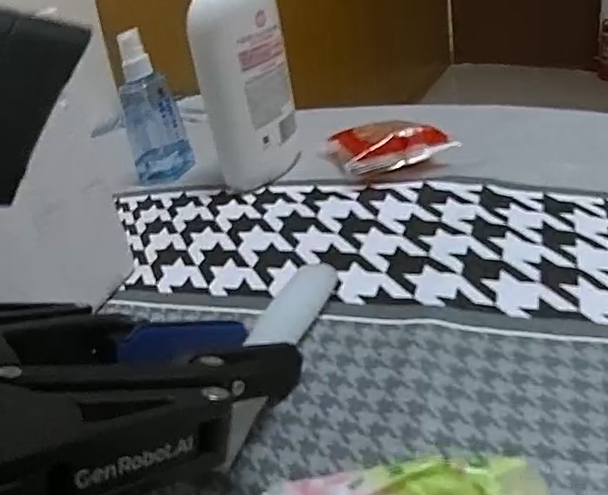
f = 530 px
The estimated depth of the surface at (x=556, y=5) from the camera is 305 cm.
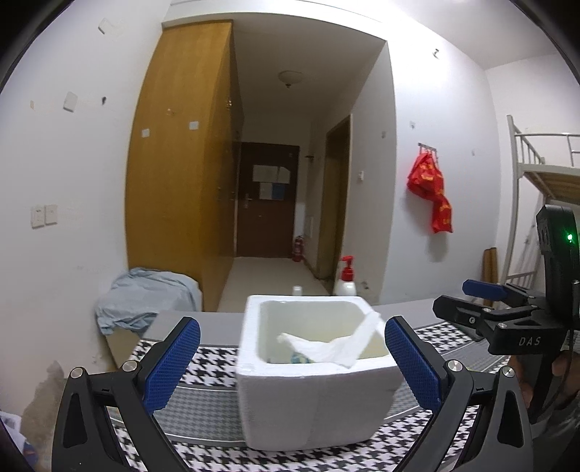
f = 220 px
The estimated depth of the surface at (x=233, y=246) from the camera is 364 cm.
